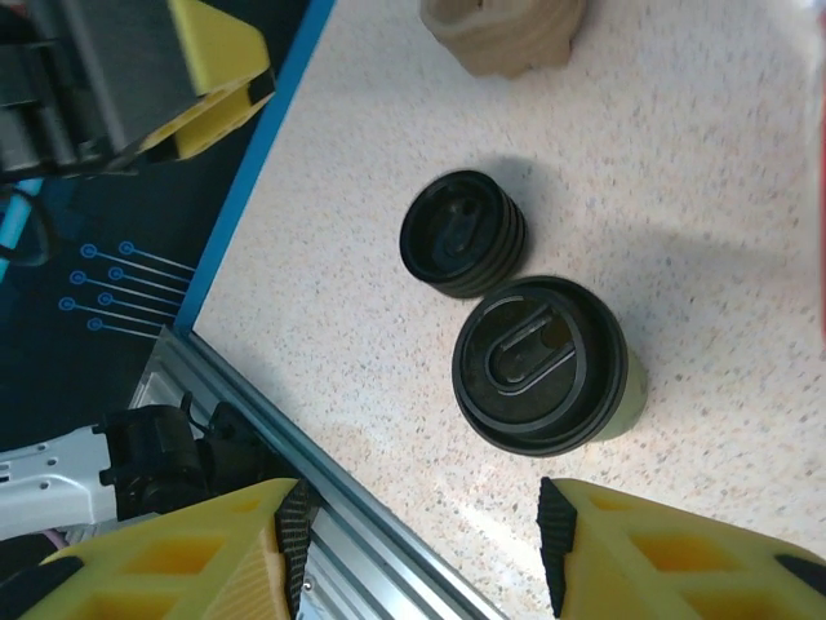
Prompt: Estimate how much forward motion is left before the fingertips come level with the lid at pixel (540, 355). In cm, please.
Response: 13.3

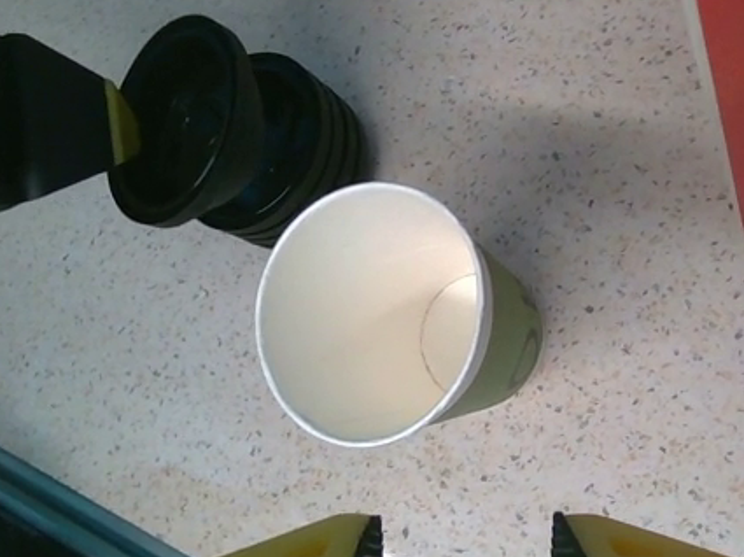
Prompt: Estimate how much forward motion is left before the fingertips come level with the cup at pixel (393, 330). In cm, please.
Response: 20.5

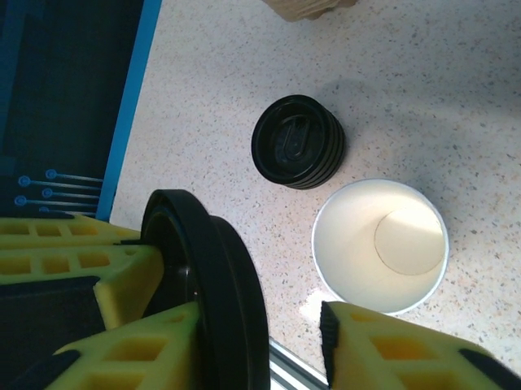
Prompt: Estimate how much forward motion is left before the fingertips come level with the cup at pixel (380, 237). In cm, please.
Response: 19.0

